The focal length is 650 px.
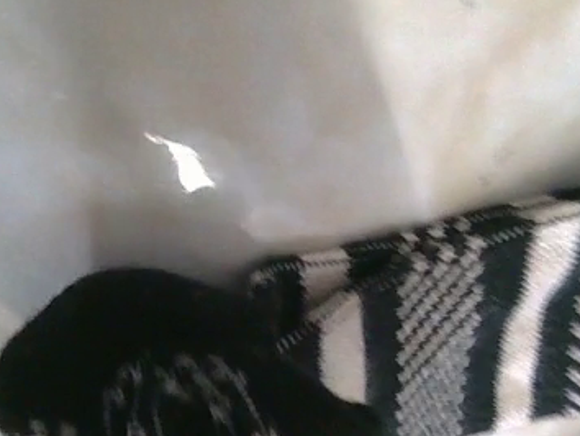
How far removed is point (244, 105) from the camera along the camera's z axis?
0.101 m

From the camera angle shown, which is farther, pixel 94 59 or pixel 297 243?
pixel 297 243

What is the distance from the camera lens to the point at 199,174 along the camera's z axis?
0.341ft

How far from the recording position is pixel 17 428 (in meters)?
0.090

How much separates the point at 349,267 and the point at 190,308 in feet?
0.121

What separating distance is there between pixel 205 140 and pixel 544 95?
2.68 inches

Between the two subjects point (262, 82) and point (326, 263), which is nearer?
point (262, 82)

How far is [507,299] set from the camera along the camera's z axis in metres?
0.141

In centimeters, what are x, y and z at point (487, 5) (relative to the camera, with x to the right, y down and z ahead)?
(3.2, -3.4, 11.0)

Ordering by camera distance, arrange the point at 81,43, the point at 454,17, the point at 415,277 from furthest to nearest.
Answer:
the point at 415,277
the point at 454,17
the point at 81,43

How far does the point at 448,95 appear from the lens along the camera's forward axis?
117mm

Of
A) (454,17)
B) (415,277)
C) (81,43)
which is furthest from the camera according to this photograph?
(415,277)

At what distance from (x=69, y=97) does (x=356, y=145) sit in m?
0.049

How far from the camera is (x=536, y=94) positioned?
12.6 centimetres

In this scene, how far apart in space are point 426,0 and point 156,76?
44 mm

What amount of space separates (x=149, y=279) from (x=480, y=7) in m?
0.069

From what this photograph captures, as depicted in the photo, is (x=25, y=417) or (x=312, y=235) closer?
(x=25, y=417)

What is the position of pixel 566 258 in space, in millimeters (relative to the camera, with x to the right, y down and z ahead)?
(60, 9, 140)

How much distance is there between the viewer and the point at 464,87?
11.7 cm

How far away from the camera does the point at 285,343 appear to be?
0.125m

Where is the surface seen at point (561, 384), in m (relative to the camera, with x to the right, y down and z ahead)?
(0.070, 0.043, 0.164)

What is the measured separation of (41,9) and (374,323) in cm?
8.4

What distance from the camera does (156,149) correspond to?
3.87 inches
